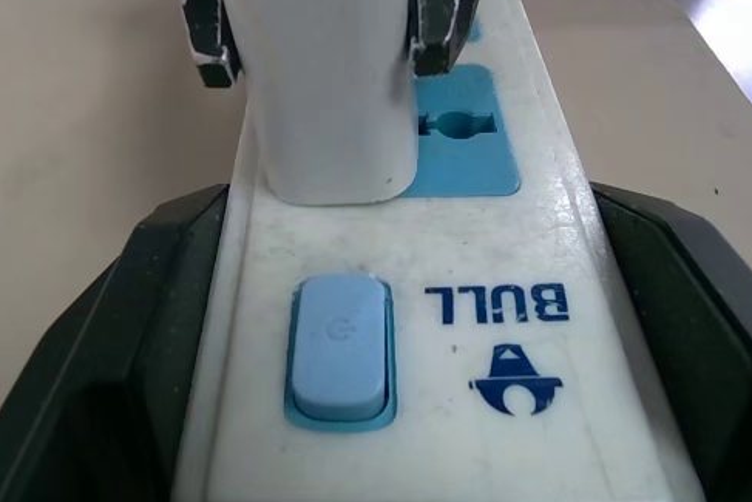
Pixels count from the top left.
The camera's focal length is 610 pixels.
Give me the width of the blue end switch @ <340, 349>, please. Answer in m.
0.011 metres
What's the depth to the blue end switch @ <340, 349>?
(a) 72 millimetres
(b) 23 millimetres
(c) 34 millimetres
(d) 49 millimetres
a
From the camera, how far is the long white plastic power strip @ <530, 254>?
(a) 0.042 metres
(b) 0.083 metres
b
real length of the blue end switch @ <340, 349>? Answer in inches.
0.7 inches
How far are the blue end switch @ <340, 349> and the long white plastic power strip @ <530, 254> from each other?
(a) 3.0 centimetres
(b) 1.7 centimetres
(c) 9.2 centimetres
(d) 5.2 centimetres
a
